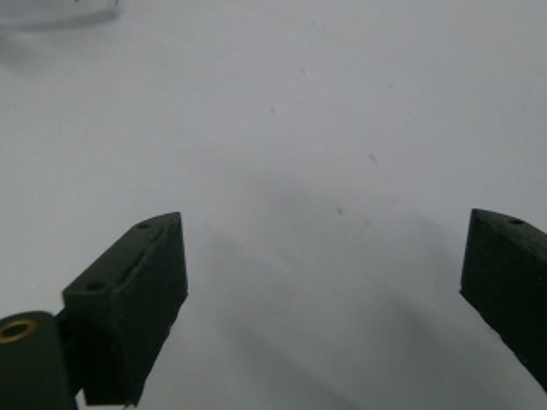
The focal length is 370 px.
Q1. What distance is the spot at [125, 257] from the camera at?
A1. 2.9 inches

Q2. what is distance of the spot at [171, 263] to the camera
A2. 3.5 inches

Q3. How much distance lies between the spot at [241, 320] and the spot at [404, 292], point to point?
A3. 2.2 inches

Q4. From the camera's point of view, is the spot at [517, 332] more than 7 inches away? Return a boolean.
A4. false

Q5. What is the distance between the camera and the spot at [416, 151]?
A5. 5.8 inches

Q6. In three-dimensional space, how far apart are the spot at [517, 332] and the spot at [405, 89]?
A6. 4.6 inches

